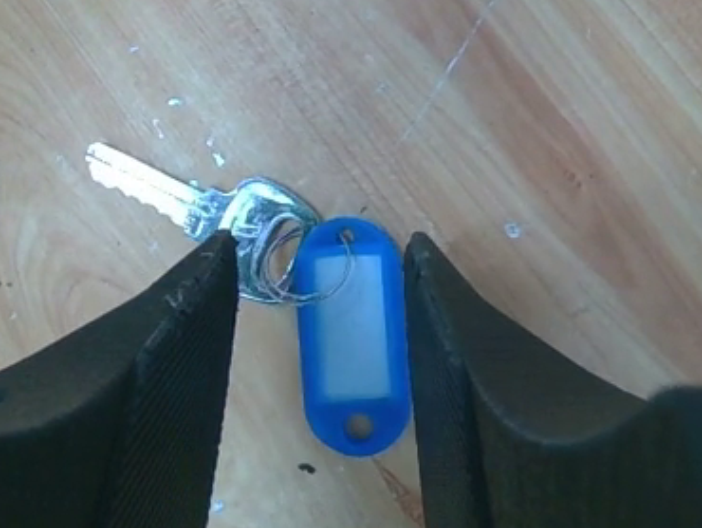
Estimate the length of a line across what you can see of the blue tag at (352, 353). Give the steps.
Real size ≈ 4.8 cm
Endpoints: (343, 218), (359, 457)
Size in the image = √((359 - 343)² + (457 - 218)²) = 240 px
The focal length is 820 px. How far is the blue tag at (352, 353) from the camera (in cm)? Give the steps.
Distance from the camera = focal length · real size / size in the image = 820 · 4.8 / 240 = 16.4 cm
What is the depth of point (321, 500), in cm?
16.9
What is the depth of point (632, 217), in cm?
16.3
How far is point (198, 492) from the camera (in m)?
0.111
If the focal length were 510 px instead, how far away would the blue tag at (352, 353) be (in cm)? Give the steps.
Distance from the camera = focal length · real size / size in the image = 510 · 4.8 / 240 = 10.2 cm
